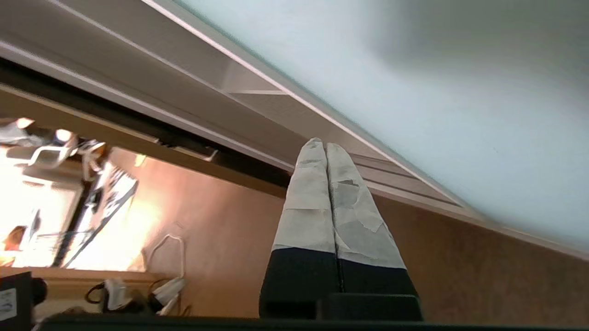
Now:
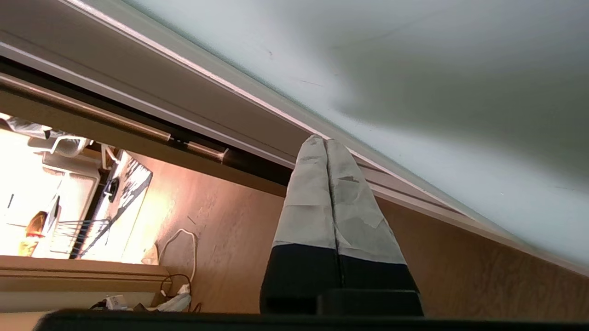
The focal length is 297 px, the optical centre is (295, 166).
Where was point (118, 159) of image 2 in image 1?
[102, 169]
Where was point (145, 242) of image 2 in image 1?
[131, 251]
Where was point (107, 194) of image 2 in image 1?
[90, 205]
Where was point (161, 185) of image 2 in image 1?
[147, 192]
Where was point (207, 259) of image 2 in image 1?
[196, 261]
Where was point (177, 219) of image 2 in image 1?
[165, 225]
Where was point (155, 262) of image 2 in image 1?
[142, 269]
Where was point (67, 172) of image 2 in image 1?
[47, 184]
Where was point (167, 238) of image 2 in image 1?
[154, 245]
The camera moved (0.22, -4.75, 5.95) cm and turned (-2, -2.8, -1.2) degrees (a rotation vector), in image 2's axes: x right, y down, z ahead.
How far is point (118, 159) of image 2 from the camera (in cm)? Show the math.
In image 1: (102, 169)
Lens distortion: small
Corrected for the turn = (102, 169) rotated by (2, 2.8, 1.2) degrees = (122, 155)
Disparity in x = 122 - 118 = 4 px, too small to triangulate
Estimated depth ~ 360.3 cm
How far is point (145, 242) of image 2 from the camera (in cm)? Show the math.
In image 1: (131, 251)
Lens distortion: small
Corrected for the turn = (131, 251) rotated by (2, 2.8, 1.2) degrees = (149, 235)
Disparity in y = 235 - 242 = -7 px, too small to triangulate
Estimated depth ~ 232.0 cm
